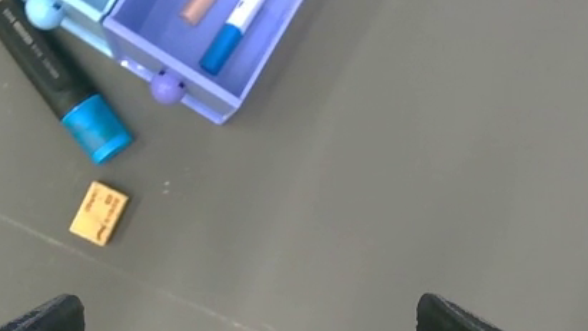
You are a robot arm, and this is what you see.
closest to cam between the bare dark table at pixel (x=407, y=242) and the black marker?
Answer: Of the two, the bare dark table and the black marker, the one nearest the camera is the black marker.
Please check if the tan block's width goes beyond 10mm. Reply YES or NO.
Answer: YES.
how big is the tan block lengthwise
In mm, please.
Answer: Measured along its longest side, the tan block is about 34mm.
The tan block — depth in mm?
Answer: The z-distance from the camera to the tan block is 327mm.
